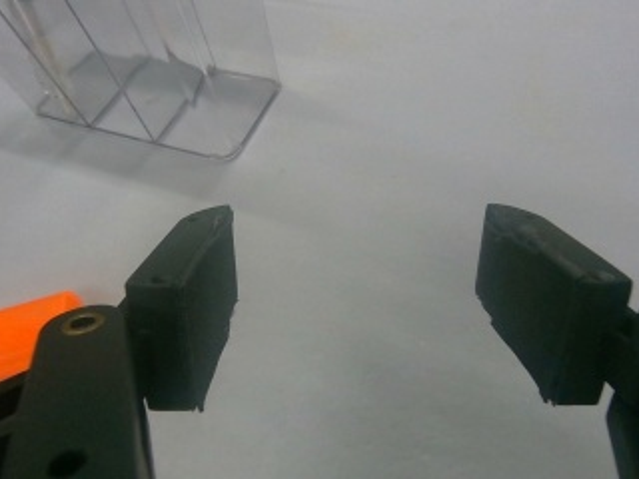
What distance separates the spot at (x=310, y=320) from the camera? 15.9 cm
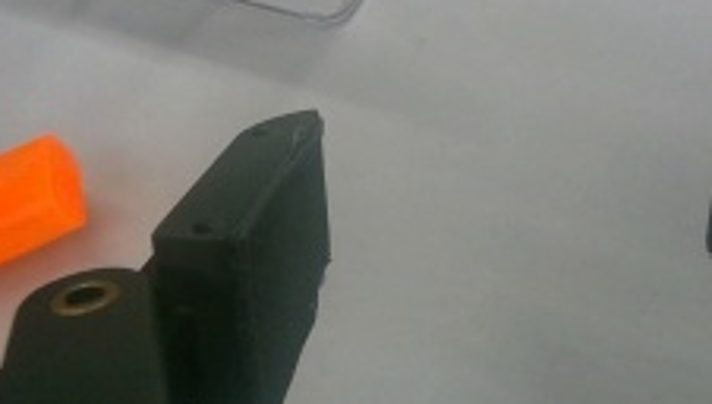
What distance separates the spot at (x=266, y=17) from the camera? 21.1 cm
